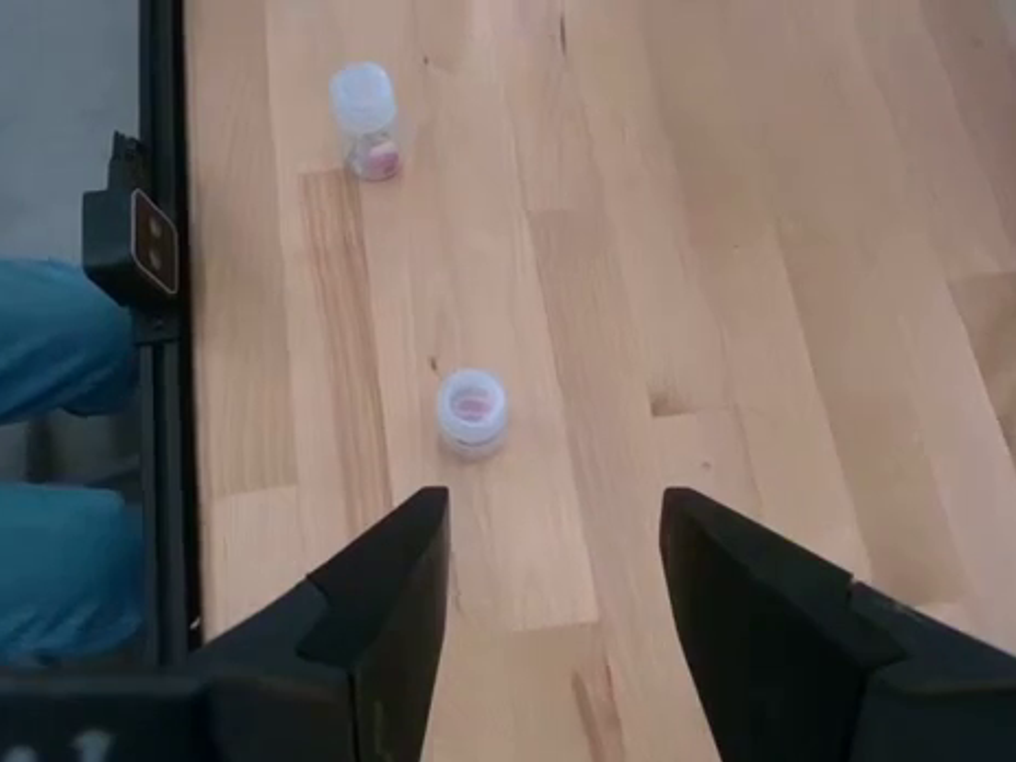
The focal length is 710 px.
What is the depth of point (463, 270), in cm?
39.8
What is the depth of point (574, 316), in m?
0.392
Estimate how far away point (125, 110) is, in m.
1.216
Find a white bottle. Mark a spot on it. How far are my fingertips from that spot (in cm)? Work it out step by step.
Where the fingertips would meet: at (566, 515), depth ~ 10.9 cm
White bottle: at (364, 99), depth ~ 35.9 cm
Ahead = object depth - fingertip depth = 35.9 - 10.9 = 25.0 cm
Right of the fingertips ~ -7.9 cm
Down from the fingertips ~ -16.9 cm
Straight-line distance = sqrt(ahead**2 + right**2 + down**2) = sqrt(25.0**2 + (-7.9)**2 + (-16.9)**2) = 31.2 cm
